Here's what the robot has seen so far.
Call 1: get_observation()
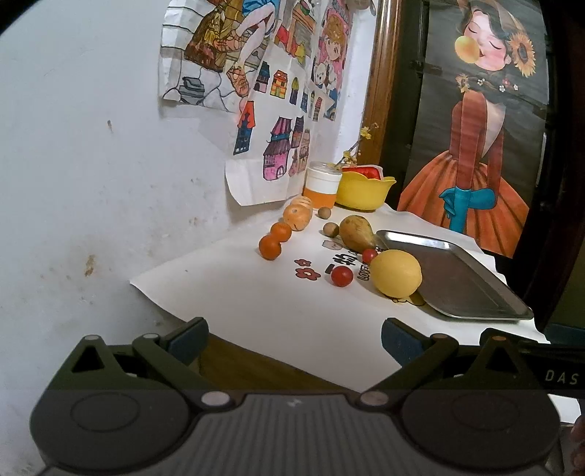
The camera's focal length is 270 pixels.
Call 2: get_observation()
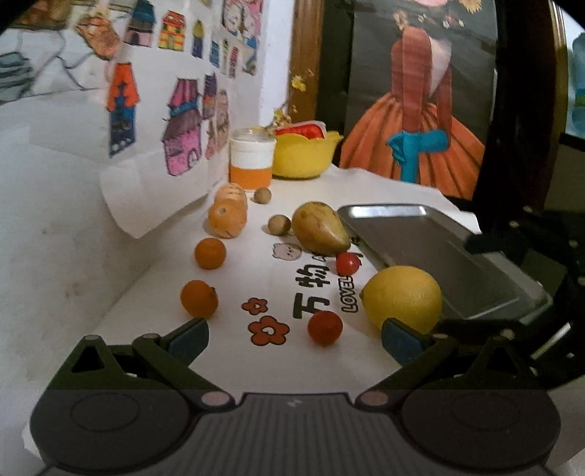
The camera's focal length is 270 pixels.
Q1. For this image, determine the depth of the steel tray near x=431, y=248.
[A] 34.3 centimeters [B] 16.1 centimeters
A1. A

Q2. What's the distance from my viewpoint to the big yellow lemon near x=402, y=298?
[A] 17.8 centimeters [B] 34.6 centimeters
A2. A

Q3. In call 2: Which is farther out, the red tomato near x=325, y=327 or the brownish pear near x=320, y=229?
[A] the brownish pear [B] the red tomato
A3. A

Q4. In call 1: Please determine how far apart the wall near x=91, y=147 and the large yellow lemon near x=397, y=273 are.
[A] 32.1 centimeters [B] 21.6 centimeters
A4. A

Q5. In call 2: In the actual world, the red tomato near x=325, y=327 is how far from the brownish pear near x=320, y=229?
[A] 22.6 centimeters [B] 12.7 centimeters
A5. B

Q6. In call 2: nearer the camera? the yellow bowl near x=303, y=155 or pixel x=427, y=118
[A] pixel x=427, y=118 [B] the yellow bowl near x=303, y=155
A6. B

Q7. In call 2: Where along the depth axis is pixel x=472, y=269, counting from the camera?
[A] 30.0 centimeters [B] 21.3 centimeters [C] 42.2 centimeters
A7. A

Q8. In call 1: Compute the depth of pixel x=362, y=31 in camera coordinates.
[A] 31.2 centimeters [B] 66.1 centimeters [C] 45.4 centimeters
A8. B

